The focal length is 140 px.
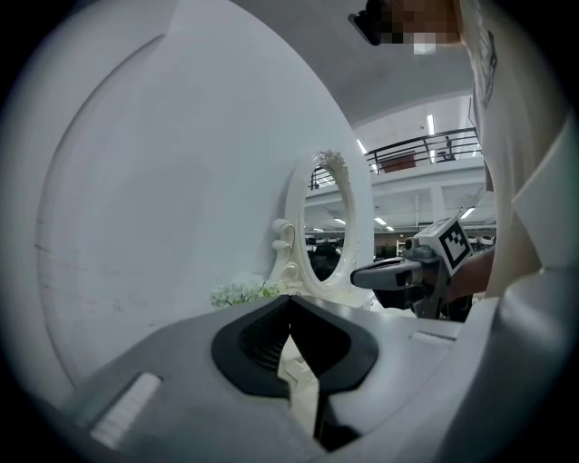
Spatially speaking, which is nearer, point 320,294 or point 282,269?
point 282,269

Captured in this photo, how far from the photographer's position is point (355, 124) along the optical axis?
4.02m

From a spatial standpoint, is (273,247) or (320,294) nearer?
(273,247)

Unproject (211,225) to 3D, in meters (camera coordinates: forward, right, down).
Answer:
(0.340, -0.208, -0.016)

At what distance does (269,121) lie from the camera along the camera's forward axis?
0.47 meters

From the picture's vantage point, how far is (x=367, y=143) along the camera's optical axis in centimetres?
423.6

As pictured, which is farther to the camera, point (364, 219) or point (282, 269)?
point (364, 219)

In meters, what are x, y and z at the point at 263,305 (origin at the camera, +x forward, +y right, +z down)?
(0.089, -0.018, 0.052)

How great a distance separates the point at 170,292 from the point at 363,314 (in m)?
0.40

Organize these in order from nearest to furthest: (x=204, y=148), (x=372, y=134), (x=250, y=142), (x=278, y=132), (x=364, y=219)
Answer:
(x=204, y=148) < (x=250, y=142) < (x=278, y=132) < (x=364, y=219) < (x=372, y=134)

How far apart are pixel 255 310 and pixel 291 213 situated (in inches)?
15.58

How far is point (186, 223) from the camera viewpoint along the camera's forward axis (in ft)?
0.97

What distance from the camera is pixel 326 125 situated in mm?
775

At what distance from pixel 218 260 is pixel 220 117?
452 millimetres

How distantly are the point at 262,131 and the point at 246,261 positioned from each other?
47.6 cm

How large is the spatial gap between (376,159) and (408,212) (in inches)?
104.15

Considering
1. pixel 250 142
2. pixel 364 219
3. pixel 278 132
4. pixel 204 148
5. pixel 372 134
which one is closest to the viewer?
pixel 204 148

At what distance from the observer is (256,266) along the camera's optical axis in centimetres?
42.2

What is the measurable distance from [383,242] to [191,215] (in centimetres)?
712.2

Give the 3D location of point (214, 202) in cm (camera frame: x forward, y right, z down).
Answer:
(34.6, -20.6, -7.9)

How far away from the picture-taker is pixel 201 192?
0.32 m

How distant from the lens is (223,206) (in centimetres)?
36.2

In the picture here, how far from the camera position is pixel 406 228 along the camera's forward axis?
200.37 inches
